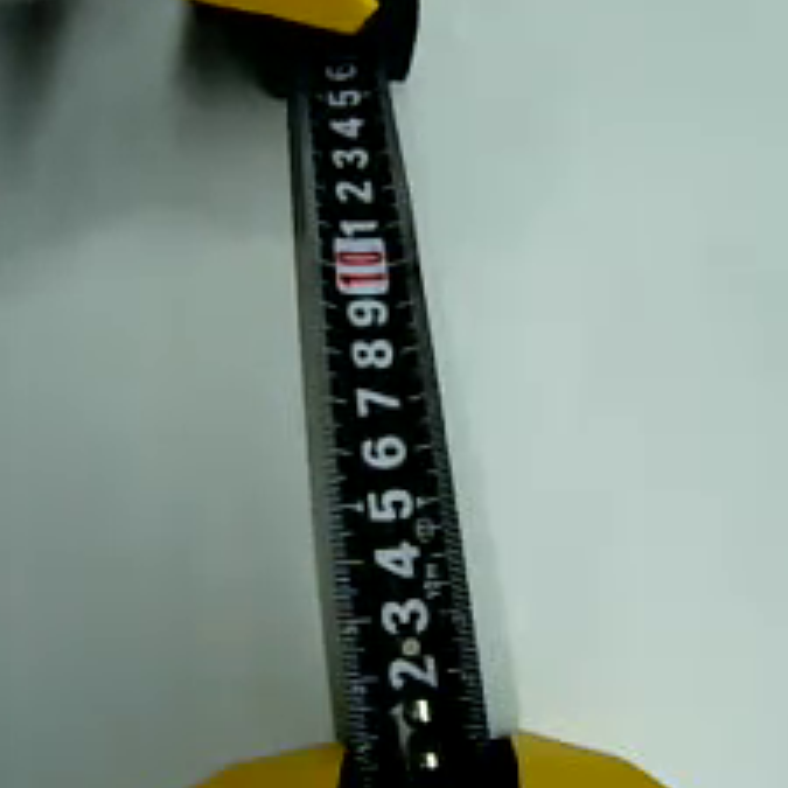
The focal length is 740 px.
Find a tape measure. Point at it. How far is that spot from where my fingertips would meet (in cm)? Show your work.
Where the fingertips would meet: at (449, 708), depth ≈ 12.5 cm
Tape measure: at (394, 565), depth ≈ 11.7 cm
Ahead = object depth − fingertip depth = 11.7 − 12.5 = -0.8 cm
Right of the fingertips ≈ -0.9 cm
Down from the fingertips ≈ -3.0 cm
Straight-line distance = √(ahead² + right² + down²) = √((-0.8)² + (-0.9)² + (-3.0)²) = 3.2 cm
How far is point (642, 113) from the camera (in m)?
0.182
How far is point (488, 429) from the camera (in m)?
0.152
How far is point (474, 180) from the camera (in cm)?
17.5
